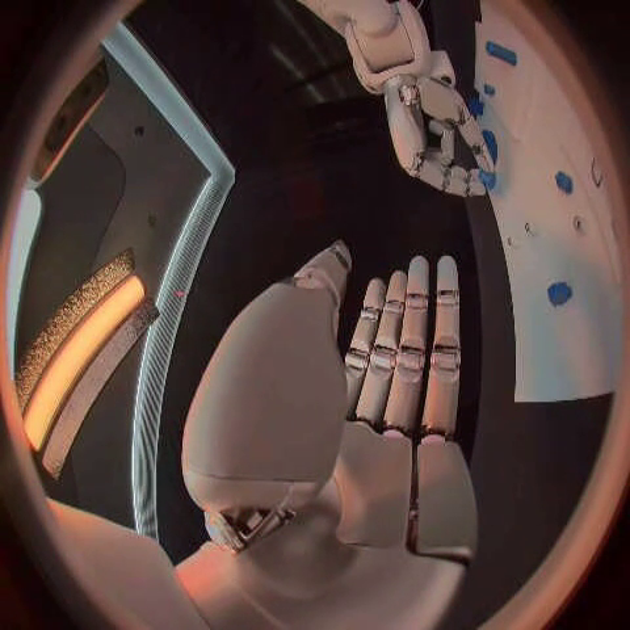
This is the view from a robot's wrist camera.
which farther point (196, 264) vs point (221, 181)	point (221, 181)
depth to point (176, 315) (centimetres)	106.6
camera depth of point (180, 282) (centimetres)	111.0
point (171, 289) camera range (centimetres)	106.0
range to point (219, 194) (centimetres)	140.6
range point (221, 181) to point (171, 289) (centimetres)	99.1
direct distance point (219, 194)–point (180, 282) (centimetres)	79.1
